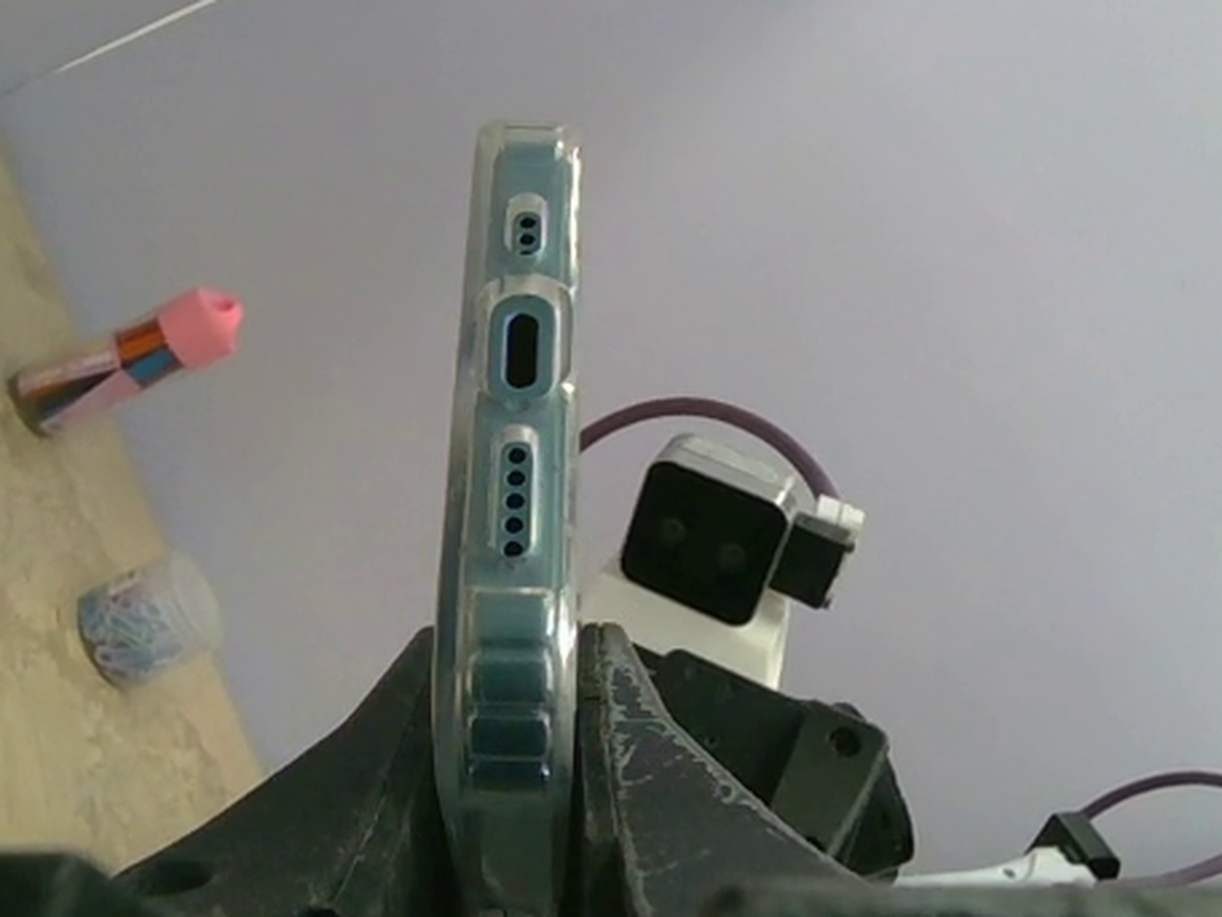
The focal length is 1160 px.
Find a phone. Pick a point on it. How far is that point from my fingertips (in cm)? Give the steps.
Where the fingertips would meet: at (527, 646), depth ≈ 14.8 cm
Phone: at (502, 687), depth ≈ 9.5 cm
Forward = object depth - fingertip depth = 9.5 - 14.8 = -5.3 cm
Right of the fingertips ≈ 0.1 cm
Down from the fingertips ≈ -0.5 cm
Distance = sqrt(forward^2 + right^2 + down^2) = sqrt((-5.3)^2 + 0.1^2 + (-0.5)^2) = 5.3 cm
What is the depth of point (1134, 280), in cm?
83.1
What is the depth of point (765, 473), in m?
0.321
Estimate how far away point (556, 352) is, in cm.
10.4
